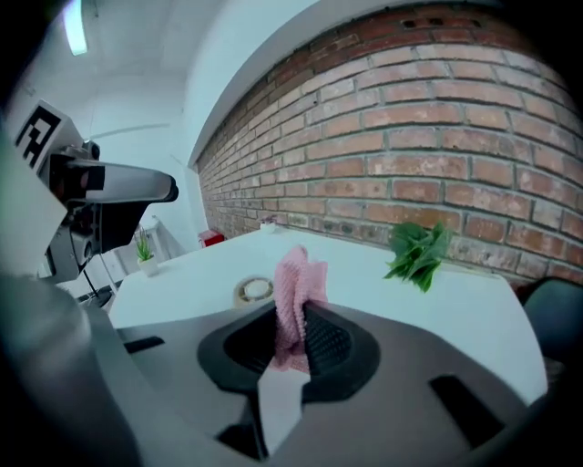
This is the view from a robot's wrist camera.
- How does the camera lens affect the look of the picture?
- Wide-angle distortion with dark corners
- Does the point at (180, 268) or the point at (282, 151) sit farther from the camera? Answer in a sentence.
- The more distant is the point at (282, 151).
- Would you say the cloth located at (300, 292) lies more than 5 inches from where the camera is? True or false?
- false
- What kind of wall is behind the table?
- A reddish brick wall
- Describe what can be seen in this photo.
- A gripper holds a pink cloth above a white table, with a roll of tape and a bunch of green leaves lying further back. A brick wall runs behind the table, and a small potted plant stands near the left side. Another device with a black and white square marker is visible at the upper left.
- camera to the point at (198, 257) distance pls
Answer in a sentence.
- It's about 14.1 inches away.
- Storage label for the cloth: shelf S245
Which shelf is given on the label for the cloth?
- S245
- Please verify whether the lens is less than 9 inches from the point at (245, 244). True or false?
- false
